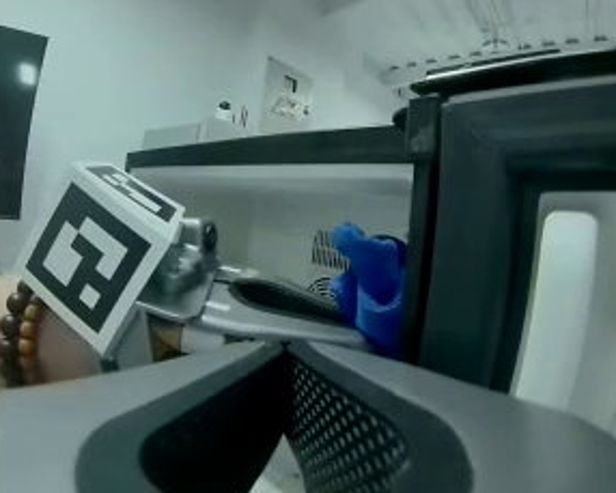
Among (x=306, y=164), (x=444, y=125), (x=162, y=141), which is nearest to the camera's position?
(x=444, y=125)

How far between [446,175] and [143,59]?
2.005 meters

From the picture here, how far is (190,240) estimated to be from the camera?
7.54 inches

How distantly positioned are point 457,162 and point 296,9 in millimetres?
2627

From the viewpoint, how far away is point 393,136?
15.6 cm

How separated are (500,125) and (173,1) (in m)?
2.243

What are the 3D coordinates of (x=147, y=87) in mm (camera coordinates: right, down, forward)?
(-917, -882, 1564)

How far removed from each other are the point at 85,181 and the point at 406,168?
0.503ft

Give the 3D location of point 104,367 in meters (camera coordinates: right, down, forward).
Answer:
(-0.094, 0.060, 0.137)

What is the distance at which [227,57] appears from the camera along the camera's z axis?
6.206ft

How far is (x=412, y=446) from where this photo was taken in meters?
0.060

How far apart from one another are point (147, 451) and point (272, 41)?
238.7 cm

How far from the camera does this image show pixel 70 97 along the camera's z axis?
4.210 ft

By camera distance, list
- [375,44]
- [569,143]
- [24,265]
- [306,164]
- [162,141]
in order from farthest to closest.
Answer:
[375,44] > [162,141] > [306,164] > [24,265] > [569,143]

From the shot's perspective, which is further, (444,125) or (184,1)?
(184,1)

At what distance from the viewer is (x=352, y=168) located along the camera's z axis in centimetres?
17.3

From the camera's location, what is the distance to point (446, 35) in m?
2.564

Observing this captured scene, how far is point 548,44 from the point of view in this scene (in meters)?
2.340

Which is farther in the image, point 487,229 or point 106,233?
point 106,233

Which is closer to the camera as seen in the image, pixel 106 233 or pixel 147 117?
pixel 106 233

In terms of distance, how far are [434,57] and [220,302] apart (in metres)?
3.818

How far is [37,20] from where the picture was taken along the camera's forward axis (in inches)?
41.40

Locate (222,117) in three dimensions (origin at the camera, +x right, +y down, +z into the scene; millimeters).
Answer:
(-419, -627, 1469)
